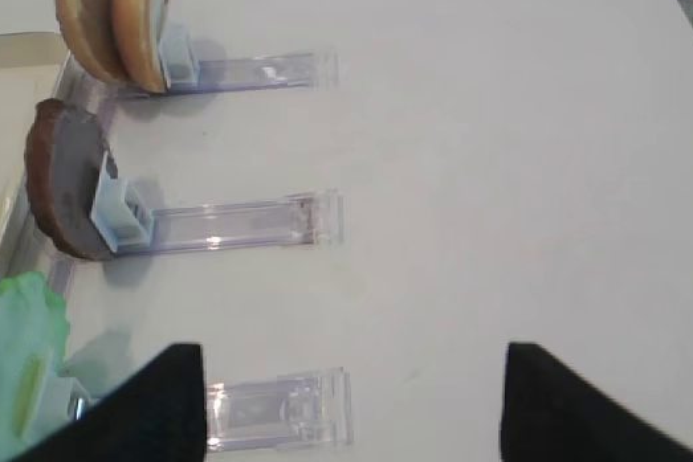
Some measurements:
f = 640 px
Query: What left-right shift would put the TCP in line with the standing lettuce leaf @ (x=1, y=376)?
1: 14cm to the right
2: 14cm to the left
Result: 2
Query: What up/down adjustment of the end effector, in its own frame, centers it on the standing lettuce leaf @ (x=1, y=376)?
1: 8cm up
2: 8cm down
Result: 2
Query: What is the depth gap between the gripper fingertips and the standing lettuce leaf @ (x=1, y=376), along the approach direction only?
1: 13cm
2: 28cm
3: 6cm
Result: 1
